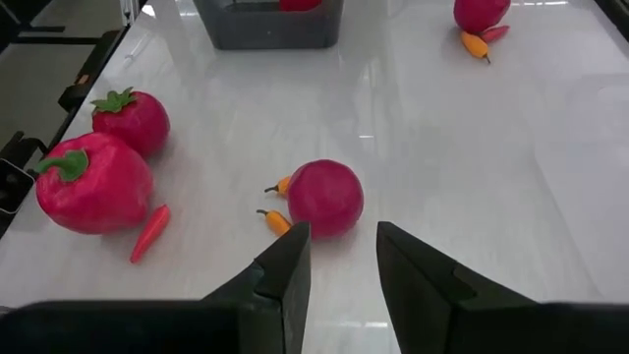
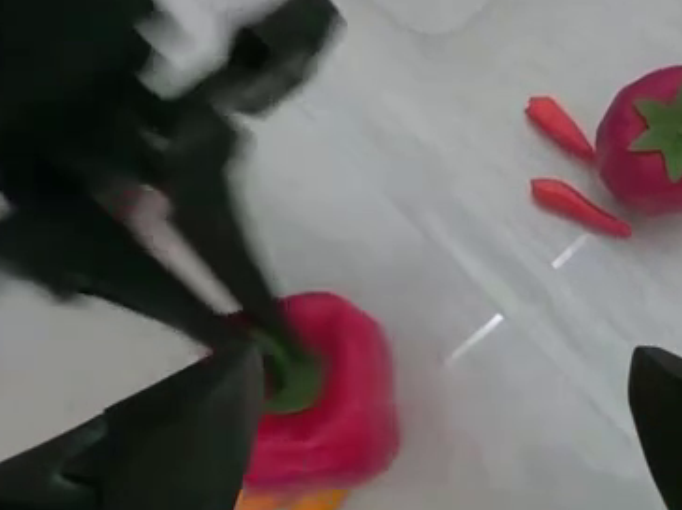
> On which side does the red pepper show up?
right
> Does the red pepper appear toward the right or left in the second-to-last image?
left
